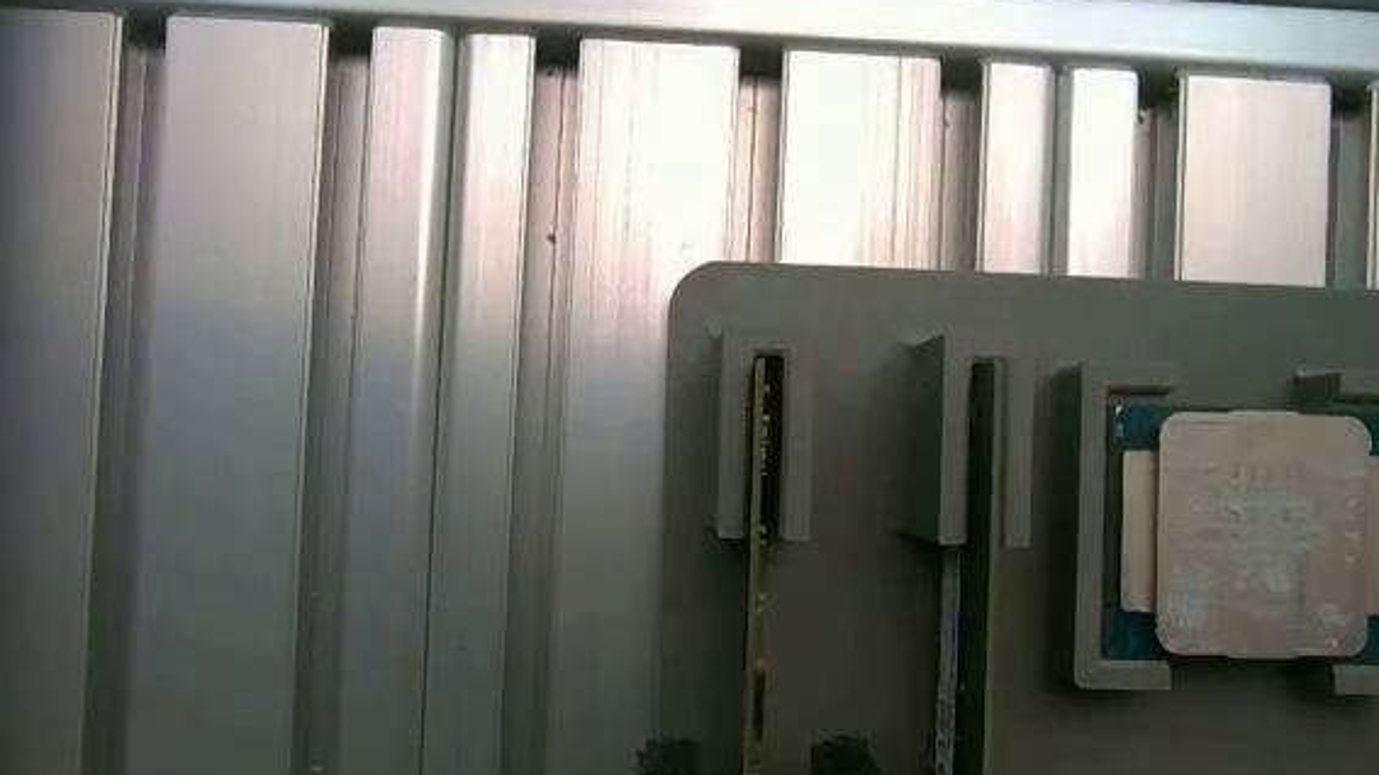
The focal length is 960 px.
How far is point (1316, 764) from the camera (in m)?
0.18
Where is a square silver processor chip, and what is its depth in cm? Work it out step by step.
Position in the image: (1273, 500)
Opposite edges: (1270, 413), (1270, 656)
Apparent size = 656 − 413 = 243 px
Physical size ≈ 4.3 cm
Distance = focal length × physical size / apparent size = 960 × 4.3 / 243 = 17.0 cm
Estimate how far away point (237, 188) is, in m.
0.18
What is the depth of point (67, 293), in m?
0.18
